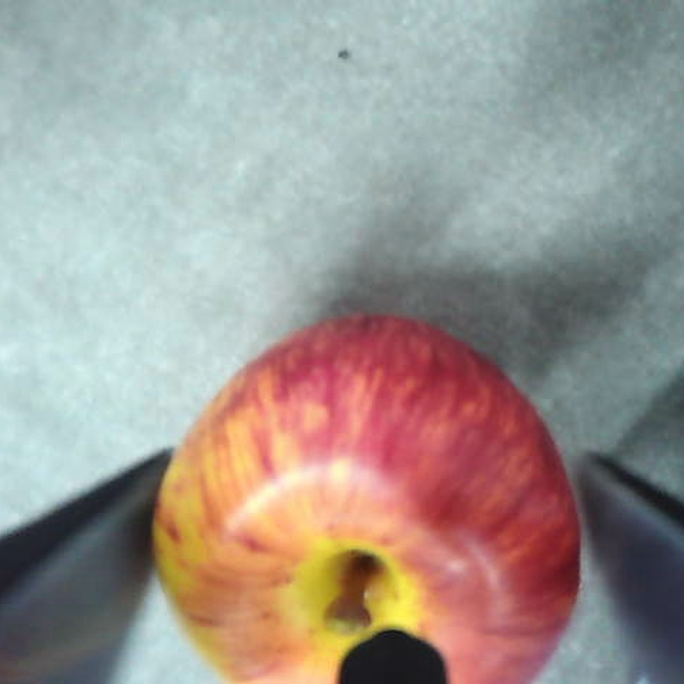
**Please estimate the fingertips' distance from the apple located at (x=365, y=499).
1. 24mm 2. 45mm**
2.

